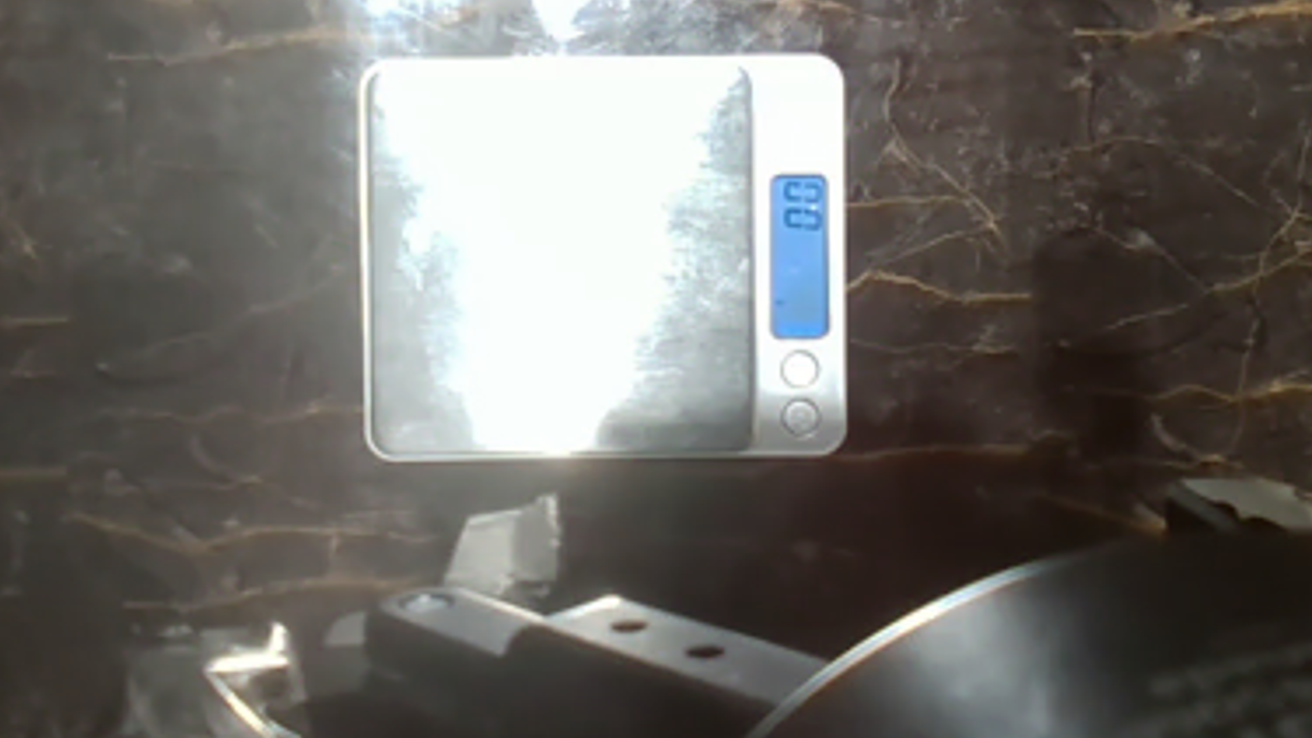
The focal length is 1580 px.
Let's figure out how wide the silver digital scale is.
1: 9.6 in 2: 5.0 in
2
